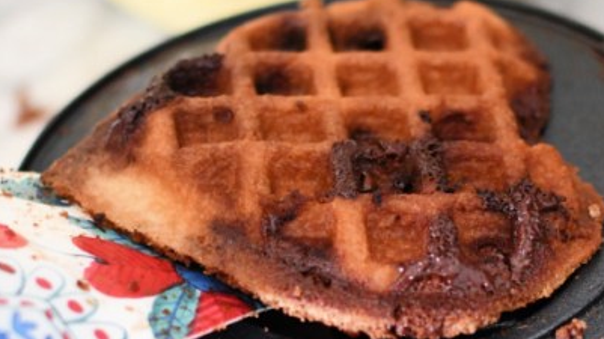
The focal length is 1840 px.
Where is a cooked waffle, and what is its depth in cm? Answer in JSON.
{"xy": [351, 171], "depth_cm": 32.9}
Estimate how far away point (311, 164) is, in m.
0.333
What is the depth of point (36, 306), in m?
0.293
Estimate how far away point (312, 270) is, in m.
0.314
